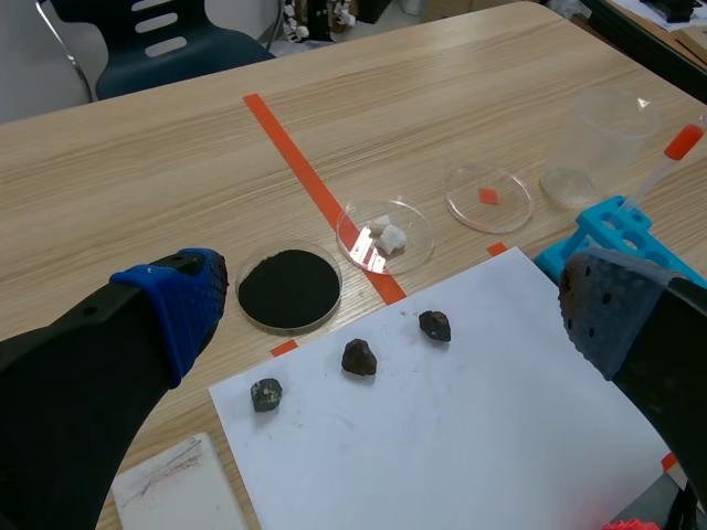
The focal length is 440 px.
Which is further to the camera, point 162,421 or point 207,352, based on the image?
point 207,352

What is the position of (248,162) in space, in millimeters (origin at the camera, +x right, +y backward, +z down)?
(-115, -455, -116)

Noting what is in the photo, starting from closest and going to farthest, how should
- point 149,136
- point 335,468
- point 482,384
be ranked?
1. point 335,468
2. point 482,384
3. point 149,136

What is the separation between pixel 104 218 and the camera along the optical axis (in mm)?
400

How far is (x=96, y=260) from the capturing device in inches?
14.71

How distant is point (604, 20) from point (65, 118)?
0.95 meters

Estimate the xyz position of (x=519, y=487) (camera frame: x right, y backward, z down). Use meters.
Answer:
(0.109, -0.290, 0.145)

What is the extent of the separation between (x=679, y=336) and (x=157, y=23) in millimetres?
1281

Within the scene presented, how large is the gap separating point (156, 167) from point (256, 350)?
23.8 centimetres

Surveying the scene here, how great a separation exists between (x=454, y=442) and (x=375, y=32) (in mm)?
2267

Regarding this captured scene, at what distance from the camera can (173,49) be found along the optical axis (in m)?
1.10

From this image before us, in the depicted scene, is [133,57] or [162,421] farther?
[133,57]

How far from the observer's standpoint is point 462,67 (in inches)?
23.33

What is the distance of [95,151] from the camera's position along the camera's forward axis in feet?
1.48

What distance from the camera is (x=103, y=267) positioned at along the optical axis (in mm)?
369

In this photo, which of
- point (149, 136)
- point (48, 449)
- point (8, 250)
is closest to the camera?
point (48, 449)

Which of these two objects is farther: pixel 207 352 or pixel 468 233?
pixel 468 233

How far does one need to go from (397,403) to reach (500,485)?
0.09 m

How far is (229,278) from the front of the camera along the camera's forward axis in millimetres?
371

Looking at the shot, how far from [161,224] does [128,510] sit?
0.788 feet

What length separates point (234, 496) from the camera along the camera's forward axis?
274 millimetres

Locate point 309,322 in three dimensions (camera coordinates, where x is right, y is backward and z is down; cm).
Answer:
(-3.8, -34.8, 4.0)

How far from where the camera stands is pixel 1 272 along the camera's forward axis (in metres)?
0.36
